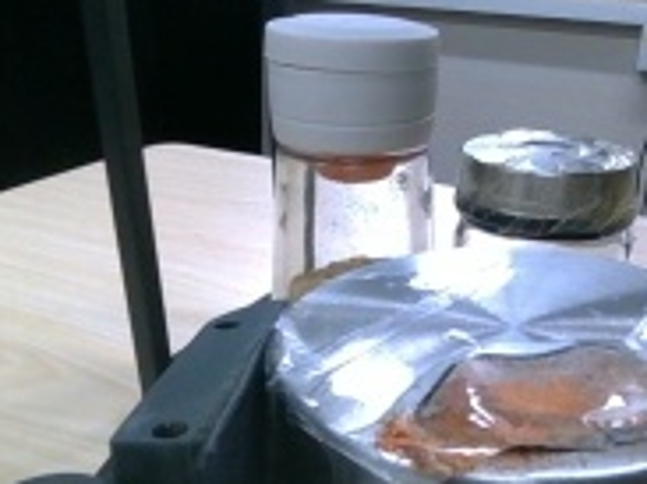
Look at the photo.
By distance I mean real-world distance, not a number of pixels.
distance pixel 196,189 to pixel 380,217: 40.5 cm
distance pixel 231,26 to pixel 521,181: 143.2 cm
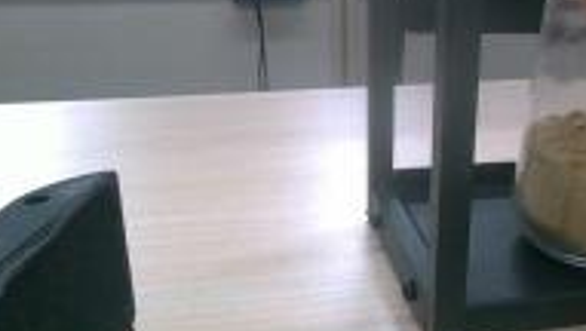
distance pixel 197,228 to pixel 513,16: 86.7 cm
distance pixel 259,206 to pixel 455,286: 15.7 cm
